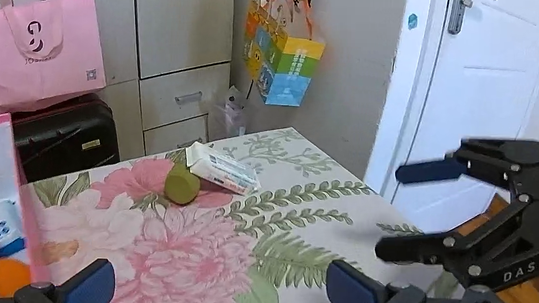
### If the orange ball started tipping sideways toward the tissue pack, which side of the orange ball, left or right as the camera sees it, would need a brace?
Right

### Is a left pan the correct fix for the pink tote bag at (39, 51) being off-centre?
Yes

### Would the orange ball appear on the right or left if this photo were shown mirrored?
Right

